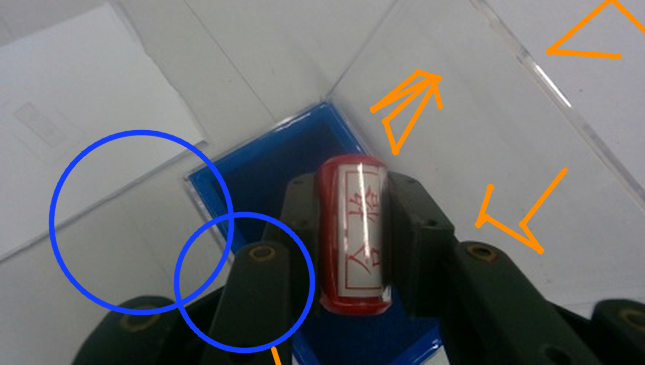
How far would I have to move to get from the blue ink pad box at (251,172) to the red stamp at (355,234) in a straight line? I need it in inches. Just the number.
3.5

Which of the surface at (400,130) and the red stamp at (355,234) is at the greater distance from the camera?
surface at (400,130)

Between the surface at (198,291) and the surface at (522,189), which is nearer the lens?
surface at (198,291)

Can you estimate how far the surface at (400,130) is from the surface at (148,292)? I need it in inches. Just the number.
6.3

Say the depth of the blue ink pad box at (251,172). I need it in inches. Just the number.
6.4

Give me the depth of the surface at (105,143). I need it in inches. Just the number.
6.8

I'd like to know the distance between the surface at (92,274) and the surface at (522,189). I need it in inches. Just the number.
9.3

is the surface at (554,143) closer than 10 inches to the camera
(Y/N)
Y

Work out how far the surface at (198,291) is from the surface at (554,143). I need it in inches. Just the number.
8.8

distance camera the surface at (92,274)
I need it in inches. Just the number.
6.2

